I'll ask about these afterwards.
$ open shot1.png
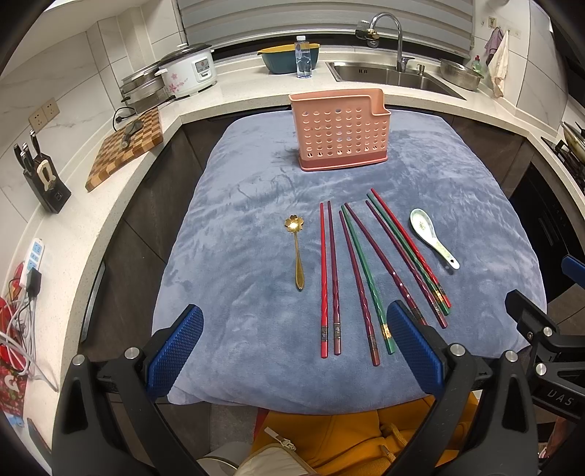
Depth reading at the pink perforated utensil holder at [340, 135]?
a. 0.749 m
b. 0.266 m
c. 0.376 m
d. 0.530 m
c

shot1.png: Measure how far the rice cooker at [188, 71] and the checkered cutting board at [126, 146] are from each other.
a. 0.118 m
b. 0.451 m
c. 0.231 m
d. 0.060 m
b

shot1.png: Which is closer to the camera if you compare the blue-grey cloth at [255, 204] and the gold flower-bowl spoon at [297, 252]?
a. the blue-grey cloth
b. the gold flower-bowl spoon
b

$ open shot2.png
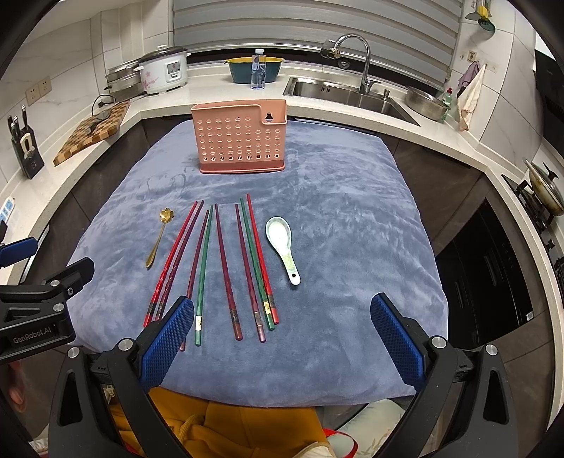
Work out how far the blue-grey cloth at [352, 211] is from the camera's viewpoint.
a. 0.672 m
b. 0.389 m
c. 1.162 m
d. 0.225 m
b

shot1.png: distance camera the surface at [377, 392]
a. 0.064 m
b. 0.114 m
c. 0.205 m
c

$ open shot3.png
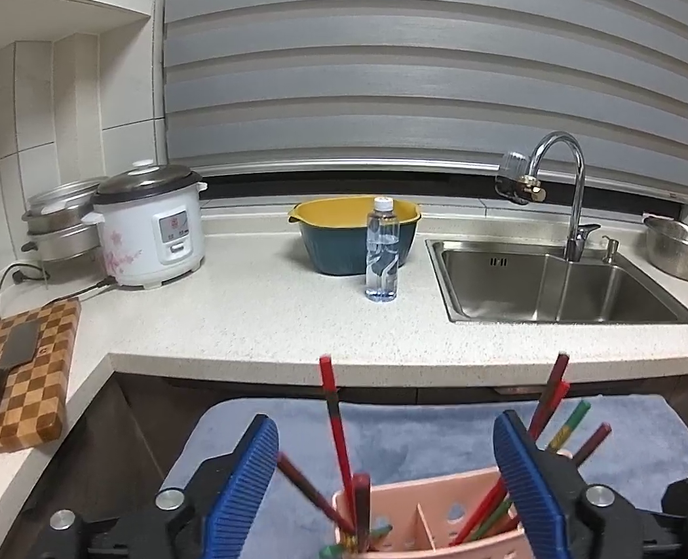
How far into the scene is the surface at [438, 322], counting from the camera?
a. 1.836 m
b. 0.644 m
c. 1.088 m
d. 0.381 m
b

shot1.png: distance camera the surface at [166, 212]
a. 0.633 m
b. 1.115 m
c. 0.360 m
a

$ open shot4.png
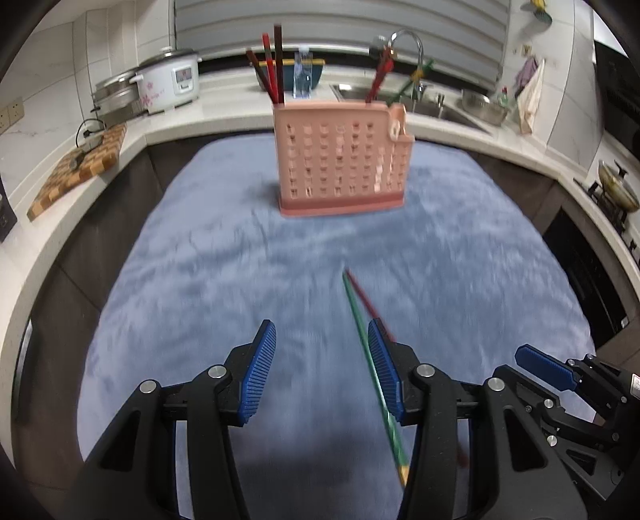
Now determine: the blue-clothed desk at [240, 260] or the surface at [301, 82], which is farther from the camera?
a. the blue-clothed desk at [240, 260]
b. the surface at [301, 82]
b

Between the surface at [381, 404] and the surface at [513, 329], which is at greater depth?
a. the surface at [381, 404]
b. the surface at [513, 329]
b

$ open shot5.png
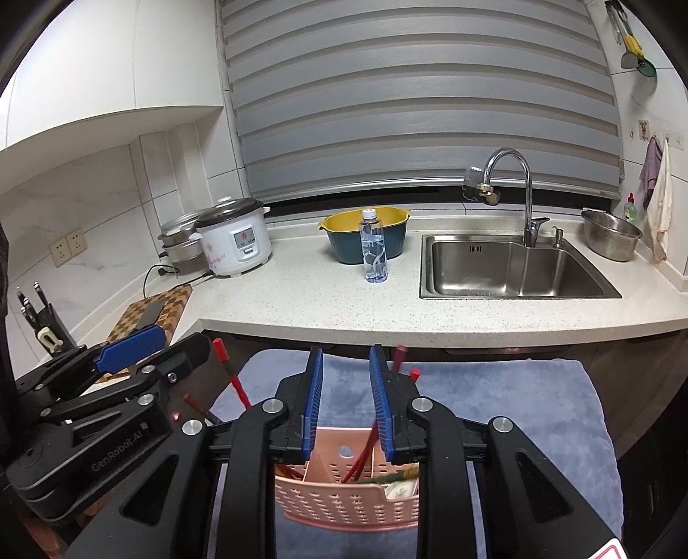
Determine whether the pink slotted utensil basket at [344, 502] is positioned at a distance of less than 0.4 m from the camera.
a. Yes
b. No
a

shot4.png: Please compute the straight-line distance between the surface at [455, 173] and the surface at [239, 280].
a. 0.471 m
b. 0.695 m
a

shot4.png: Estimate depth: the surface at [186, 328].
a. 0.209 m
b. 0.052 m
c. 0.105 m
a

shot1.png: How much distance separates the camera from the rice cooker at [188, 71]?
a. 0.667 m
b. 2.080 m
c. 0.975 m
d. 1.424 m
a

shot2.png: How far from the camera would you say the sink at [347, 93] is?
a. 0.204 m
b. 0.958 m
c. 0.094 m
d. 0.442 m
b

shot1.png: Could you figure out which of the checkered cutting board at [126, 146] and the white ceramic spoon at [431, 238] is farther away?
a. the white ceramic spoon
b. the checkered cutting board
b

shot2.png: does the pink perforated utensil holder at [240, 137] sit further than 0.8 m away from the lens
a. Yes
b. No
b

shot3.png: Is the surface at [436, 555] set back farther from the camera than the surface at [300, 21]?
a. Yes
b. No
b

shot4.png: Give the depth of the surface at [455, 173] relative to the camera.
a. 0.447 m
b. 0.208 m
a

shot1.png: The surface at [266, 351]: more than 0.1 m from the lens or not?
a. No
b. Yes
b

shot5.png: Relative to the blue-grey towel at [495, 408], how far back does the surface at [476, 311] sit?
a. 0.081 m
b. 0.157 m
b

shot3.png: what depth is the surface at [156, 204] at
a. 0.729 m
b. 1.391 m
a

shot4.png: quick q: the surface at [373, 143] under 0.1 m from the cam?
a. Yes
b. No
b

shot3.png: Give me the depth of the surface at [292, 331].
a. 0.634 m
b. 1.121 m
a

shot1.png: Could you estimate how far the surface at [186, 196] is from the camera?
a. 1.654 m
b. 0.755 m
b

